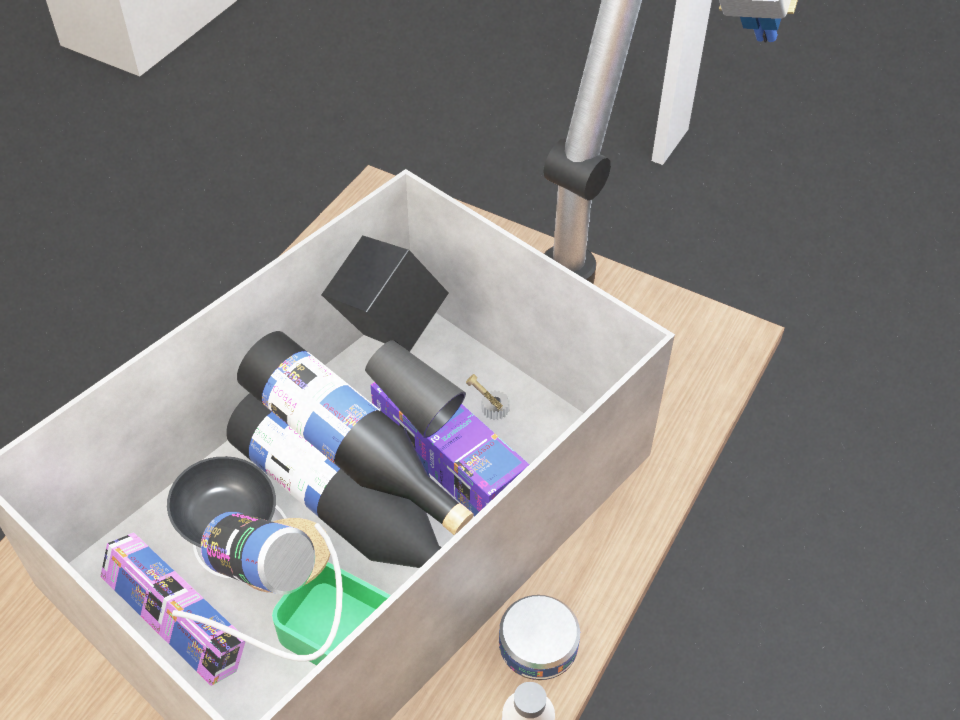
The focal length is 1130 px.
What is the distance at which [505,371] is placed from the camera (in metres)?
1.454

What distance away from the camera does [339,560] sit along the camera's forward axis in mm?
1274

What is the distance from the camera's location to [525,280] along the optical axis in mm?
1329

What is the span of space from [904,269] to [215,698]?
6.491 feet

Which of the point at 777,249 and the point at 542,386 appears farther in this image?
the point at 777,249

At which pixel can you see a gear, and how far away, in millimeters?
(492, 409), 1393 millimeters

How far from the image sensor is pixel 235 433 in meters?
1.311

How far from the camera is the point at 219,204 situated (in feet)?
8.960

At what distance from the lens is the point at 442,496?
3.871 feet

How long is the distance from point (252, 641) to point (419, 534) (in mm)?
206

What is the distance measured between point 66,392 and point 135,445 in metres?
1.204

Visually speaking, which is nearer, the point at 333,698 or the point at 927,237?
the point at 333,698

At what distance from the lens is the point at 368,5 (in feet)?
10.781

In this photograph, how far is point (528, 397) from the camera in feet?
4.681

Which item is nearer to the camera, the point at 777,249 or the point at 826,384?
the point at 826,384

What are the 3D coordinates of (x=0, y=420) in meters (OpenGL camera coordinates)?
(-0.976, -0.123, -2.307)

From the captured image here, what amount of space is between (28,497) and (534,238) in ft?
2.538

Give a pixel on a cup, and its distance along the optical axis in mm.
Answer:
(414, 388), 1255 mm

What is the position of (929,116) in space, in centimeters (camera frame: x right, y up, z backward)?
(117.6, 63.7, -296.6)
